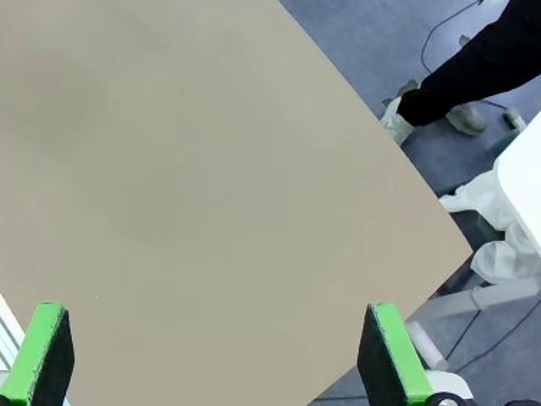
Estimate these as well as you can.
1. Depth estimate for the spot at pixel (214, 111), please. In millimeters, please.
736
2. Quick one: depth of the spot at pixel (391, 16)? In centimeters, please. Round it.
205
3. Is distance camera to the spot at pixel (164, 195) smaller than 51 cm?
Nope
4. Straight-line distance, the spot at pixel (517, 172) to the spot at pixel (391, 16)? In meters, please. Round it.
1.39
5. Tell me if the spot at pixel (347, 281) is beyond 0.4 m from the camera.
Yep
